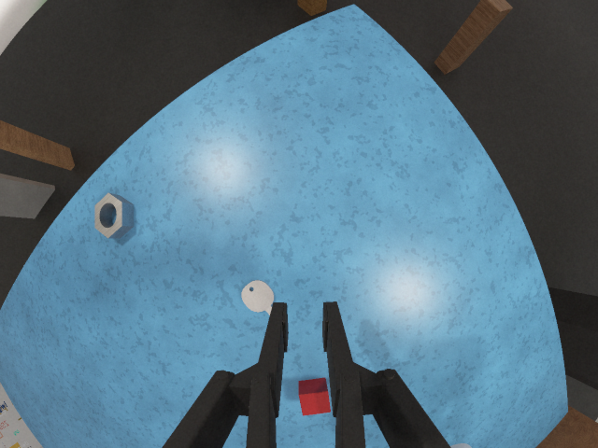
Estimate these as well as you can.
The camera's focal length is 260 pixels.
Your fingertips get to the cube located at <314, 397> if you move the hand 10 mm to the right, 108 mm down and 19 mm forward.
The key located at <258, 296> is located 87 mm from the end effector's fingertips.
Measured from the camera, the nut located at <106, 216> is 217 mm away.
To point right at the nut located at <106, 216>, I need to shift 201 mm to the left and 35 mm up.
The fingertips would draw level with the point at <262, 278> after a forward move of 79 mm.
